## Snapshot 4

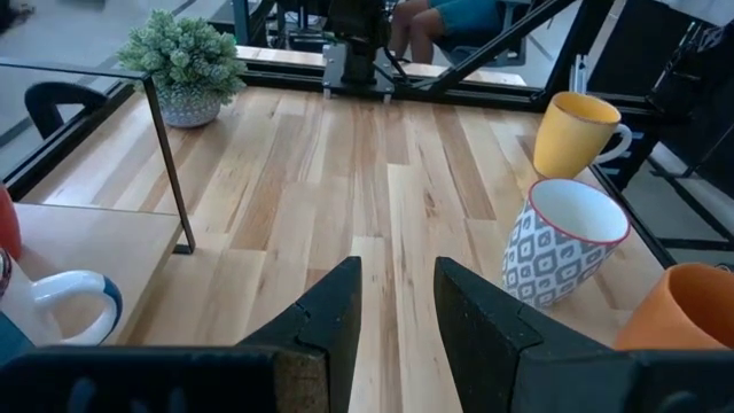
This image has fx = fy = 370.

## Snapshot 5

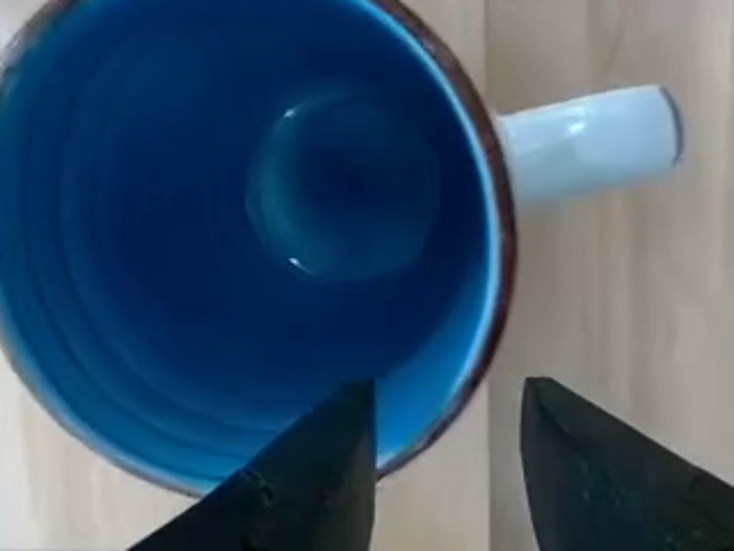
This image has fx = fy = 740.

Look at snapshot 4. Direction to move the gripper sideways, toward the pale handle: left.
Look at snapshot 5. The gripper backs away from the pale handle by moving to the left.
